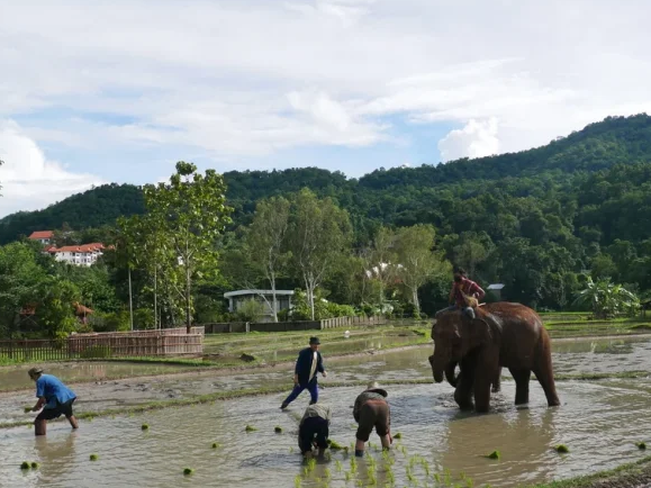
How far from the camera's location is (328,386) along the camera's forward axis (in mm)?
20760

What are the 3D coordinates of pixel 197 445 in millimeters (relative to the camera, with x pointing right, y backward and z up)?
(-2334, -12389, -3673)

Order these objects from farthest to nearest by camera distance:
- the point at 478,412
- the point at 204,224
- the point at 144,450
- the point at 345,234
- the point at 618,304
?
the point at 345,234 > the point at 618,304 > the point at 204,224 > the point at 478,412 > the point at 144,450

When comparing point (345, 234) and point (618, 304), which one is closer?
point (618, 304)

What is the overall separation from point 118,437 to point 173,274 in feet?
95.2

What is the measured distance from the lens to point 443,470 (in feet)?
33.1

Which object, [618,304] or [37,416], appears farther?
[618,304]

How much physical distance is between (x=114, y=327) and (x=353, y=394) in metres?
32.5

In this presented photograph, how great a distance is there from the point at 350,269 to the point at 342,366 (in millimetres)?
51844

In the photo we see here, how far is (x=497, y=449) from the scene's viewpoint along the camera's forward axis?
11.4m

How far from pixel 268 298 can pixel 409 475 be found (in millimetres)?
65239

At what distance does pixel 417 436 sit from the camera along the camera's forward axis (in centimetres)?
1265

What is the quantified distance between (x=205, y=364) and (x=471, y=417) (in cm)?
1575

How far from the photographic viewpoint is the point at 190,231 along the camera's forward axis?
40180 millimetres

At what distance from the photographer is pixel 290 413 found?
15.8 metres

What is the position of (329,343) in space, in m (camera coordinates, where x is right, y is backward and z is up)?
(0.27, -41.61, -6.06)

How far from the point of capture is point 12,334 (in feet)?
133

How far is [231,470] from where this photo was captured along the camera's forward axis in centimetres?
1044

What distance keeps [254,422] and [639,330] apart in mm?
35817

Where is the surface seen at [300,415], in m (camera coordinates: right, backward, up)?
(-0.56, -15.34, -3.86)

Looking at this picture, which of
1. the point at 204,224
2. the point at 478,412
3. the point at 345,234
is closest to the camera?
the point at 478,412

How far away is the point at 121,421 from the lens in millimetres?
15522

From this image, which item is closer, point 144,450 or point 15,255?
point 144,450
